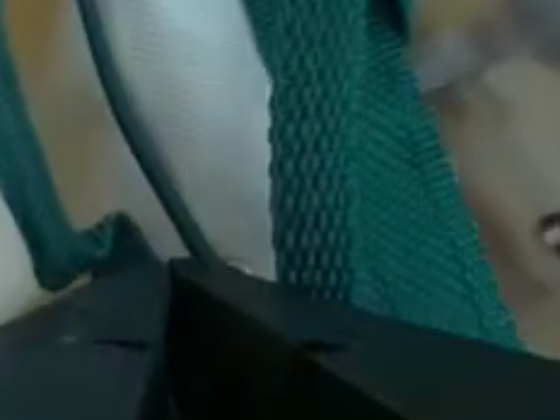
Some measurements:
Please tell me whether point (x=160, y=302) or point (x=558, y=397) is farther from the camera.

Point (x=160, y=302) is further away.

which is deeper point (x=201, y=319) or point (x=324, y=150)

It's point (x=324, y=150).

How far back from the lens is point (x=162, y=283)? Report lengths in cm. A rough figure will do.

Maybe 9 centimeters.

